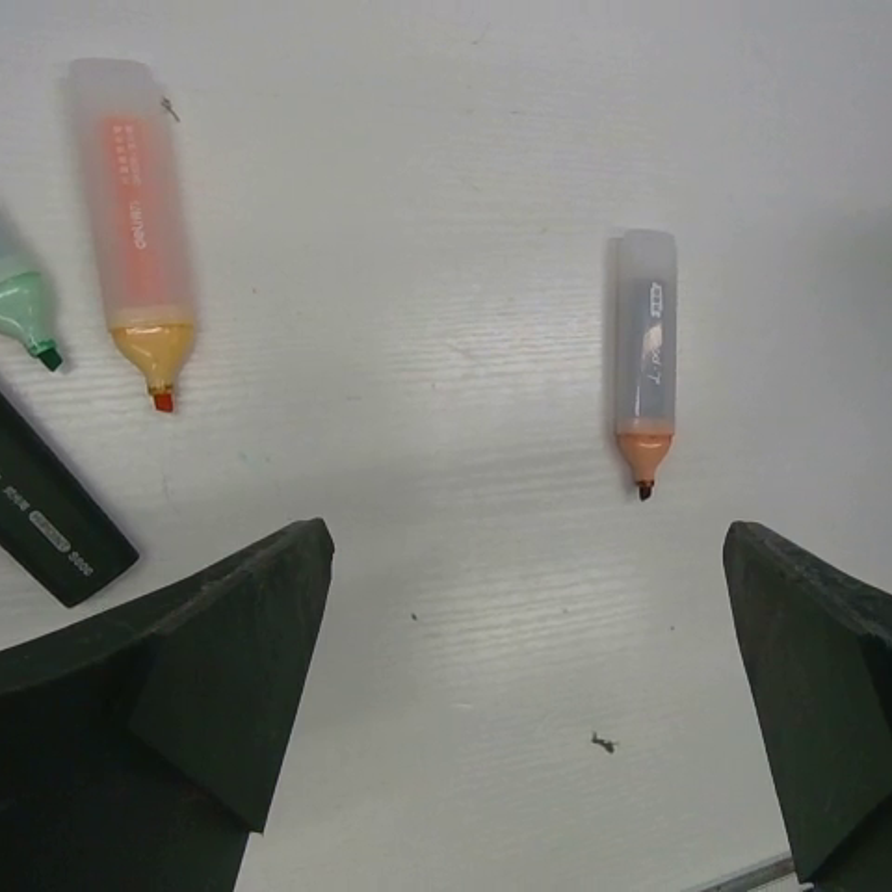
Can you estimate how long the pastel orange highlighter at 123,121 is?
(A) 0.022 m (B) 0.104 m (C) 0.062 m (D) 0.037 m

(B)

Range to the pastel orange highlighter at 123,121?
(A) 1.730 m (B) 0.426 m (C) 0.211 m (D) 0.858 m

(C)

If you measured straight from the pastel orange highlighter at 123,121 to the black highlighter at 15,487 with a ruler, what would you get?
(A) 0.073 m (B) 0.110 m

(B)

